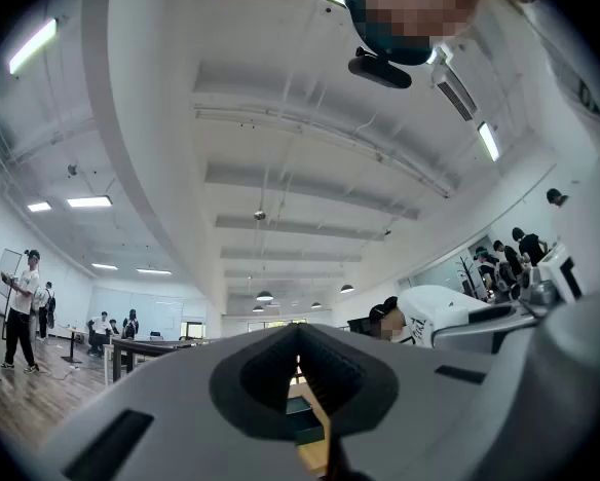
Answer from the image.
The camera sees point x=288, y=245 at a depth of 495.8 cm.
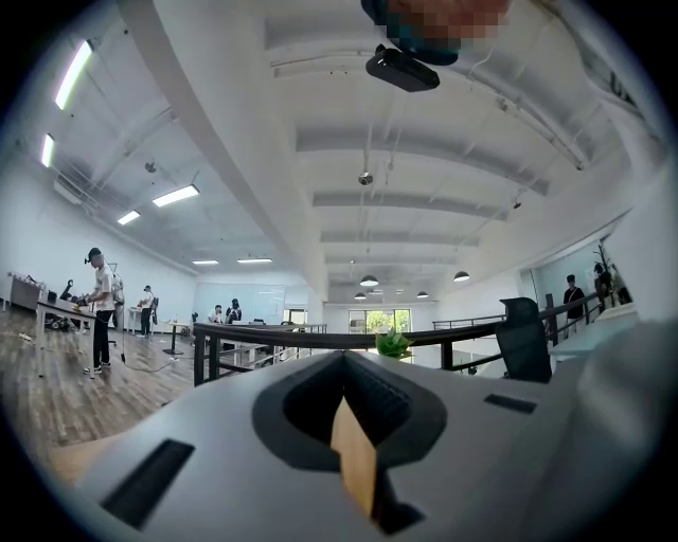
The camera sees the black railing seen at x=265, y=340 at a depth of 82.3 cm.
